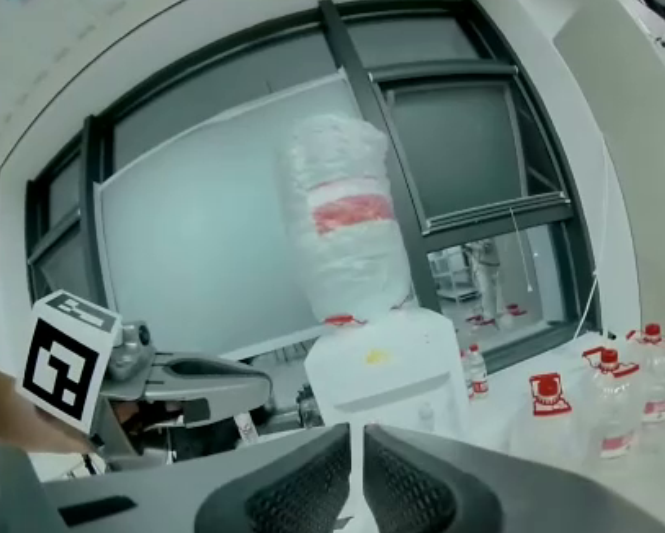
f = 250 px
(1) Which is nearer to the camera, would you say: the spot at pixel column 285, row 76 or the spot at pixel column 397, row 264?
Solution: spot at pixel column 397, row 264
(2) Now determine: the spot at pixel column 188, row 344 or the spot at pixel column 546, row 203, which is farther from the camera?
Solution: spot at pixel column 188, row 344
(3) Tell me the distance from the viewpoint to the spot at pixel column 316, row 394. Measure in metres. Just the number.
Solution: 0.47
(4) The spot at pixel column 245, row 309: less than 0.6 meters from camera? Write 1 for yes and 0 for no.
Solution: 0
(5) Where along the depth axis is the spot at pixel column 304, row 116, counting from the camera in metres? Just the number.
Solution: 1.22
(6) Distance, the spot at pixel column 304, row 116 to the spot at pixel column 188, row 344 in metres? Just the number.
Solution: 1.35
